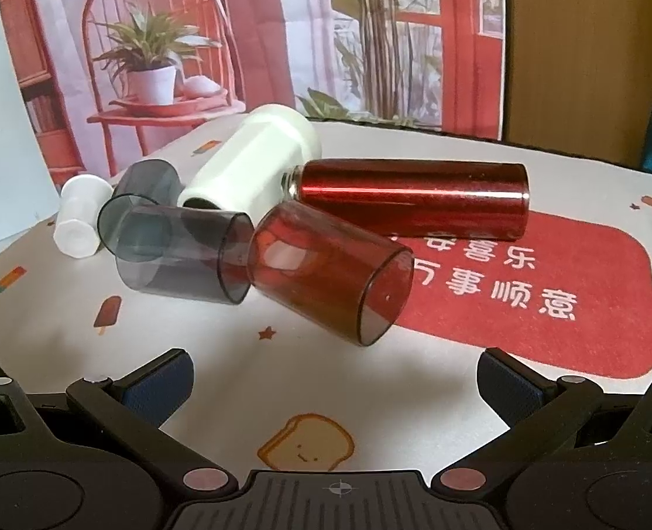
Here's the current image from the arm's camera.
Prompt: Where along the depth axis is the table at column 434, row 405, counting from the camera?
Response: approximately 23.0 centimetres

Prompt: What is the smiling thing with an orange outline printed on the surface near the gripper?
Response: A slice of bread

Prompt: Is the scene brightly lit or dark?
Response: Brightly lit

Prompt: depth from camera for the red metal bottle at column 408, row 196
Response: approximately 32.8 centimetres

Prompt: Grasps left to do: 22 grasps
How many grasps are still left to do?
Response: There are 22 grasps left to do.

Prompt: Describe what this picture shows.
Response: A black gripper faces a group of cups and bottles lying on a white printed surface, with a colourful backdrop of a potted plant and red furniture behind them.

